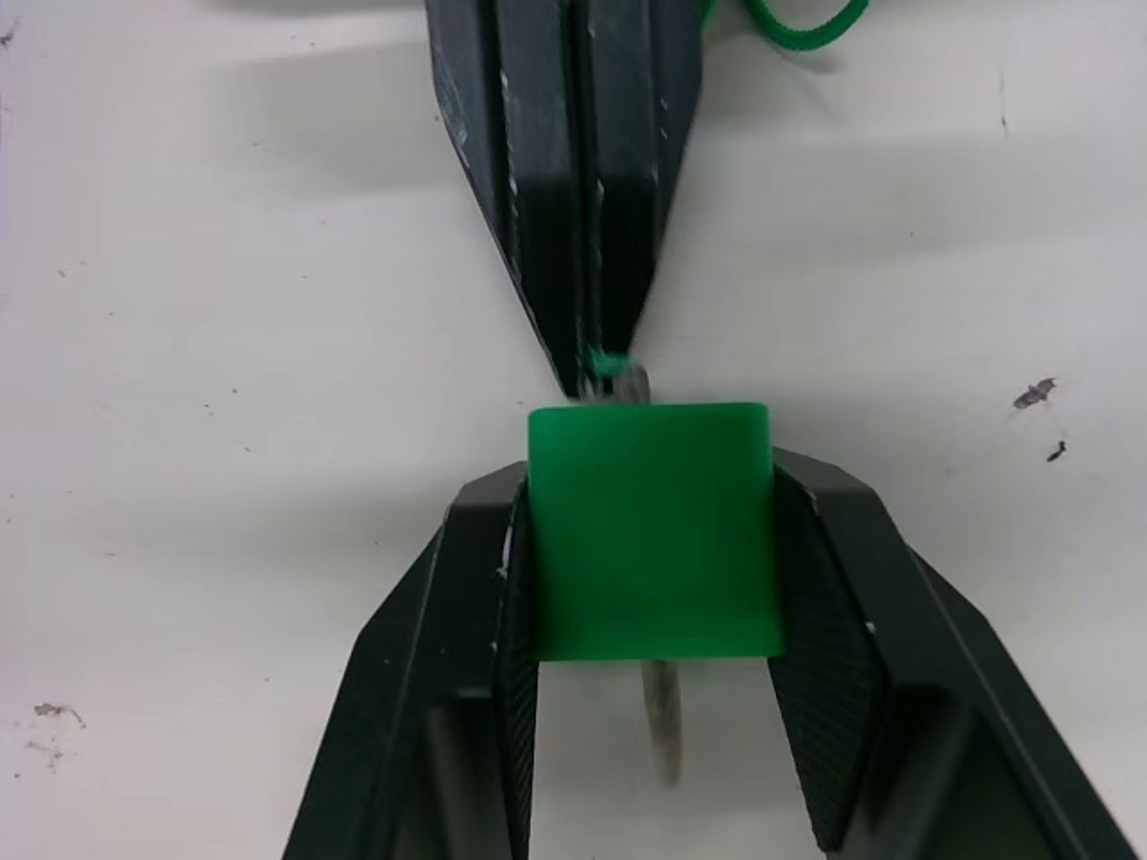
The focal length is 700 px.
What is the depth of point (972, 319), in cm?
11.3
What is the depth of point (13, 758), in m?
0.104
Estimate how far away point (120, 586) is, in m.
0.107
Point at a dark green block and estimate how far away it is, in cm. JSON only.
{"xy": [655, 531], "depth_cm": 7.9}
